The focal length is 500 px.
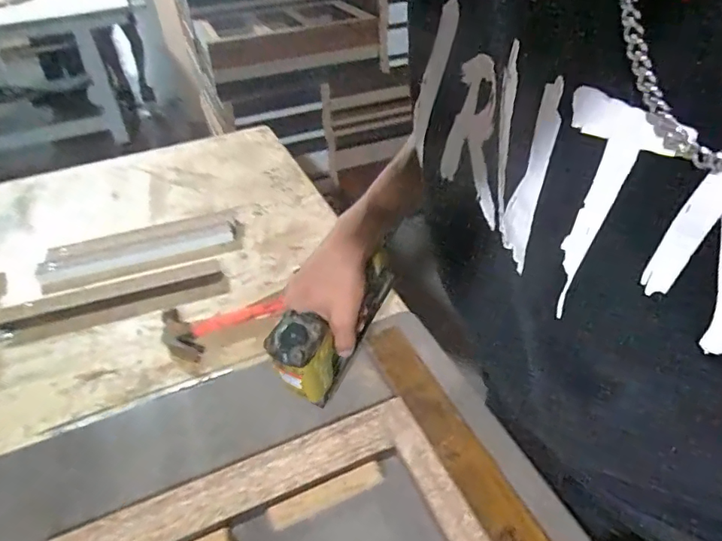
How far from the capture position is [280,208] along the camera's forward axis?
94.9cm

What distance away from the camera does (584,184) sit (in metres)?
0.238

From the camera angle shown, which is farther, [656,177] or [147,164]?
[147,164]

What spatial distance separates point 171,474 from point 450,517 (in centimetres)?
27.5

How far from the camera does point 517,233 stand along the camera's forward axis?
0.968 ft

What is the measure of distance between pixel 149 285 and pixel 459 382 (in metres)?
0.480

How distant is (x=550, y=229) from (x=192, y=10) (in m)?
1.782

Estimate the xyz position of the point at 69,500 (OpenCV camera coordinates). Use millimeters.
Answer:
(-283, 223, 485)

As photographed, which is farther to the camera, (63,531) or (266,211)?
(266,211)

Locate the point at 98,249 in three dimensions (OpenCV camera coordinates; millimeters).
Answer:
(-437, -36, 831)

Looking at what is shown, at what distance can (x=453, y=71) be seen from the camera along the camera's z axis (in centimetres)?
30.7

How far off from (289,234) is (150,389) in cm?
35.7

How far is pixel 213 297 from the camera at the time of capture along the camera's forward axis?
0.738 metres

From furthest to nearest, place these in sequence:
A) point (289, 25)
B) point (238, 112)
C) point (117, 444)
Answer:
point (289, 25) → point (238, 112) → point (117, 444)

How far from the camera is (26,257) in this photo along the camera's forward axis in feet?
2.741

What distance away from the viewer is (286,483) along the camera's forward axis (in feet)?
1.552

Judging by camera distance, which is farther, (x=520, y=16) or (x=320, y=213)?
(x=320, y=213)

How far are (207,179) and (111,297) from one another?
1.340ft

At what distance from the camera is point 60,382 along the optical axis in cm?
62.2

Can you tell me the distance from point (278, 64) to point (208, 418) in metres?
1.457

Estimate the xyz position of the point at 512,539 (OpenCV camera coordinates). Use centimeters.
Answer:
(13.1, 23.2, 43.1)

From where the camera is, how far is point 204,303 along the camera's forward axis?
728mm

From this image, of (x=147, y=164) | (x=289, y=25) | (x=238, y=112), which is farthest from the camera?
(x=289, y=25)
